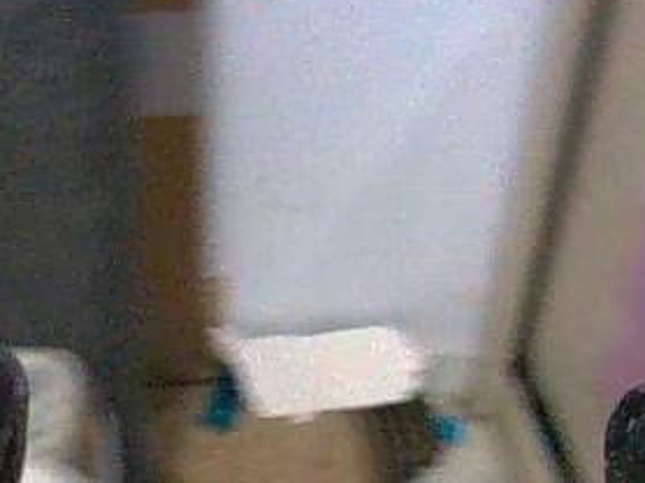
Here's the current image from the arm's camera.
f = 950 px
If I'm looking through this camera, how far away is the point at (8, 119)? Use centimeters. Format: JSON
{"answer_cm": 67}
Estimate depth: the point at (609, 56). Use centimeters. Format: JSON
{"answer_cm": 96}
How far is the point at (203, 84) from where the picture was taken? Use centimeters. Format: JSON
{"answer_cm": 103}
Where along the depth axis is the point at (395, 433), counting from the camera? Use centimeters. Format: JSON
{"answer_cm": 118}
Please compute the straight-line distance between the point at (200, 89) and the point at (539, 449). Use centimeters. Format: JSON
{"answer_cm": 57}
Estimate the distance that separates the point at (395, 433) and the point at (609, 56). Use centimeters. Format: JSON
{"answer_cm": 51}
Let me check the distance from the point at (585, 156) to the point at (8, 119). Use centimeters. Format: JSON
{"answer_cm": 61}
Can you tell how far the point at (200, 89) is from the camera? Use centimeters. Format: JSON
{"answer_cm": 104}
